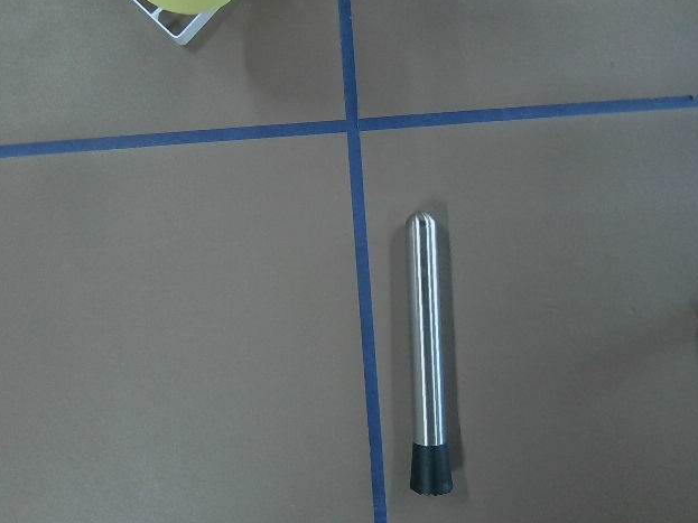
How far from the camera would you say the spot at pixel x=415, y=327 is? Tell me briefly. It's 394 millimeters away.
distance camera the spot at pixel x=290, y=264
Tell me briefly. Looks like 409 millimeters.
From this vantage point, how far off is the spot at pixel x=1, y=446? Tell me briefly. 411 millimeters.
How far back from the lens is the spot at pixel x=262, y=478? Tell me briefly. Maybe 408 millimeters.
